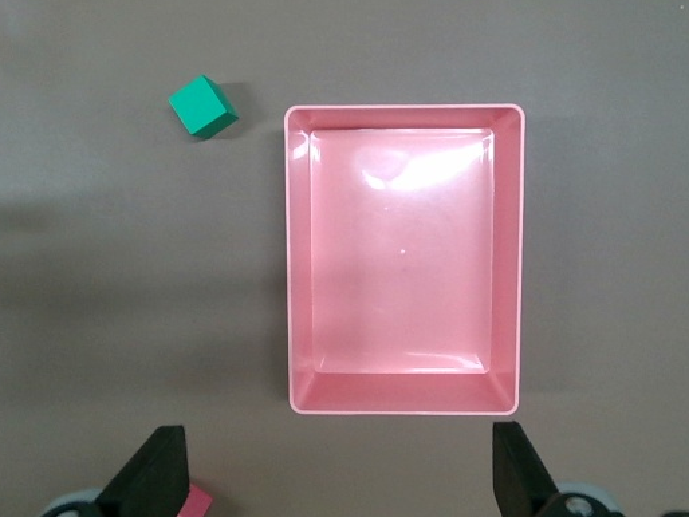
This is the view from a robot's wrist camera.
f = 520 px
Can you confirm the jaws are lined up with the pink bin at pixel column 294, row 255 to within 3 centimetres? (yes/no)

No

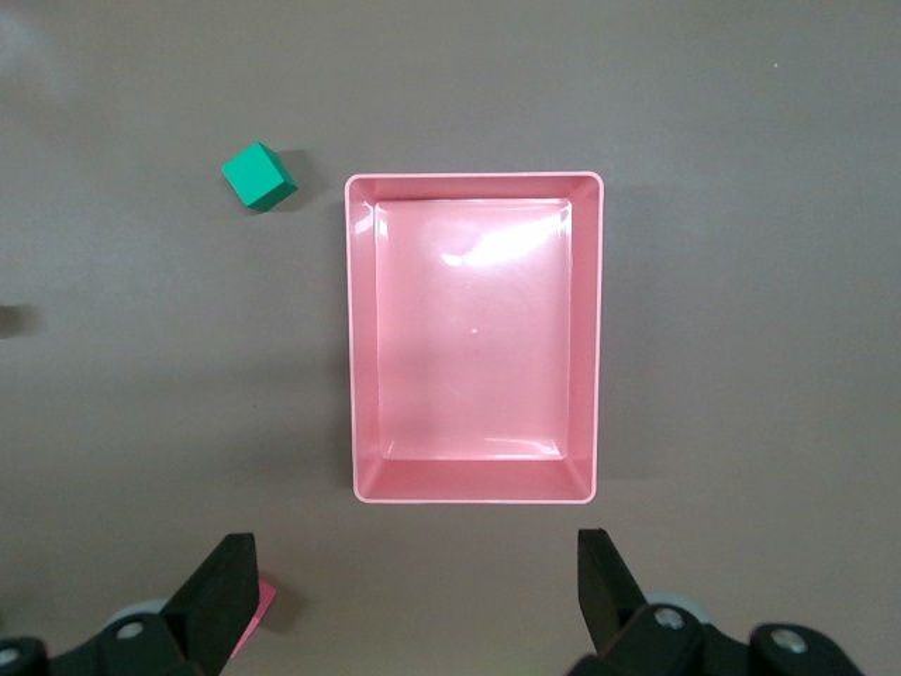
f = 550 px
Can you confirm the jaws are lined up with the pink bin at pixel column 362, row 340 to within 3.6 centimetres? (yes/no)

No

